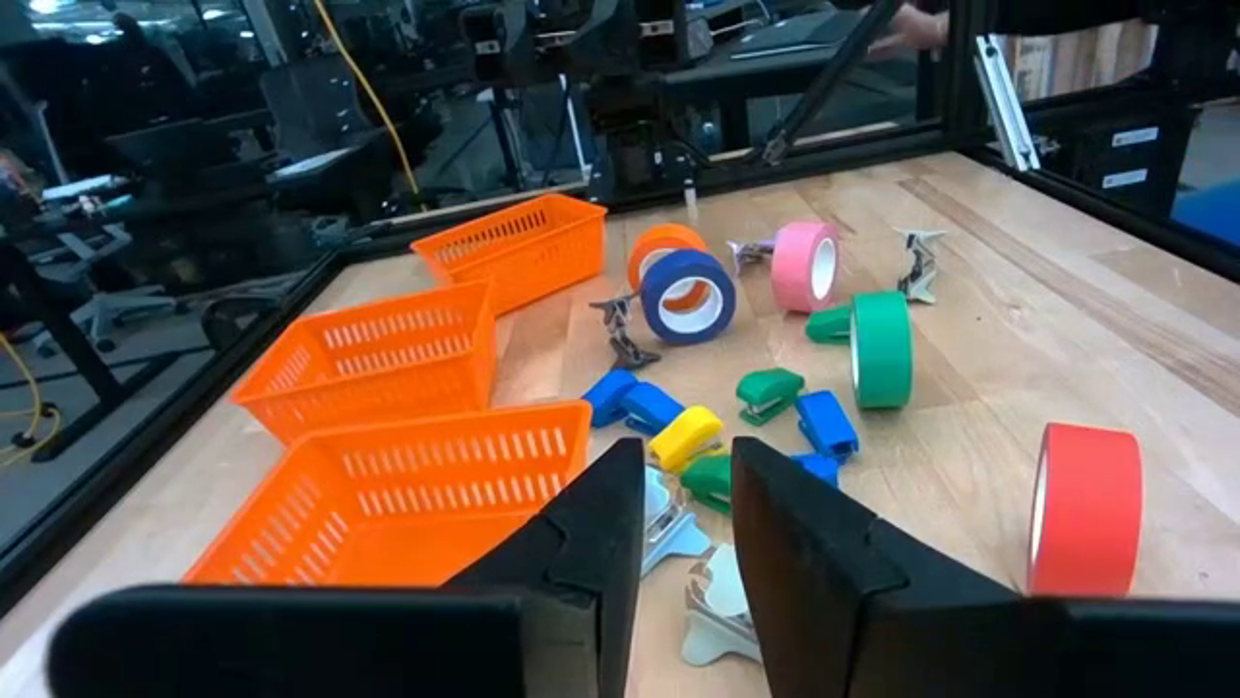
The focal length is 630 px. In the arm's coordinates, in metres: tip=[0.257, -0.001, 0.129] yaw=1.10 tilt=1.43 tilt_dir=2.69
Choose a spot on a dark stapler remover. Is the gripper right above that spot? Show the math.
Dark stapler remover: pixel (626, 332)
Spot straight below the gripper: below the image
Error right in the image ≈ -0.034 m
Error up in the image ≈ 0.344 m
Image right, in the arm's axes = (cos(yaw), sin(yaw)) = (cos(1.10), sin(1.10)) = (0.454, 0.891)
Image up, in the arm's axes = (-sin(yaw), cos(yaw)) = (-0.891, 0.454)
Move = error right × image right + error up × image up = -0.034 × (0.454, 0.891) + 0.344 × (-0.891, 0.454) = (-0.322, 0.126) m
Target = tip + move = (0.257, -0.001) + (-0.322, 0.126) = (-0.065, 0.125) m
Length of the move = √((-0.322)² + 0.126²) = 0.346 m
Lined up (within 0.02 m)? 0.346 ≥ 0.02, so no
